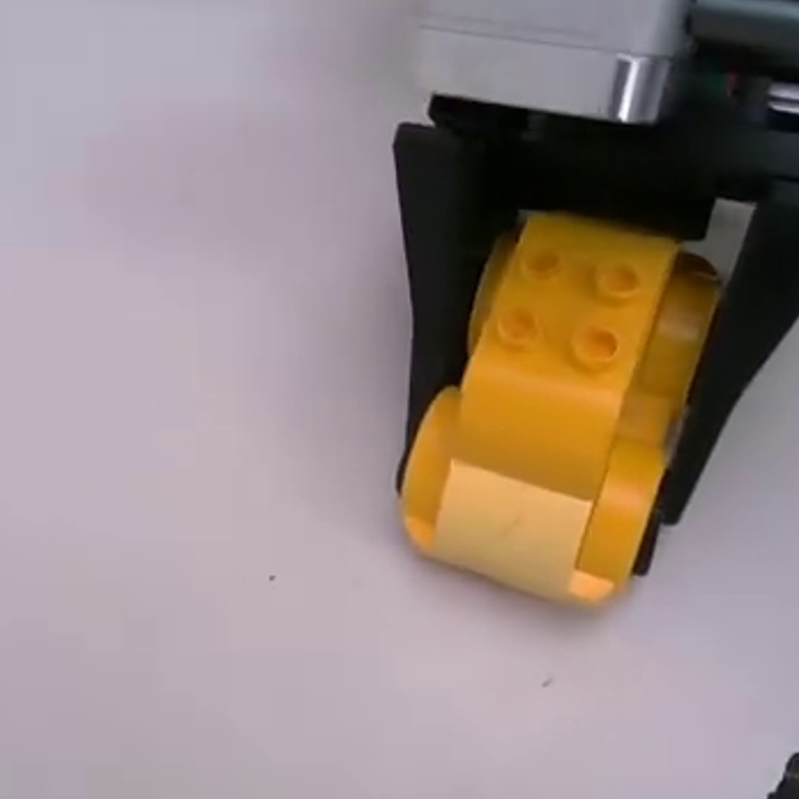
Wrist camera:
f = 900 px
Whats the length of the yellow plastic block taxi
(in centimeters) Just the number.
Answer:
8.3
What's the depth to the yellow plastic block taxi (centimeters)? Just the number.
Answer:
18.5
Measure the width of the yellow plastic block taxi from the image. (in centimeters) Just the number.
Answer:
4.9
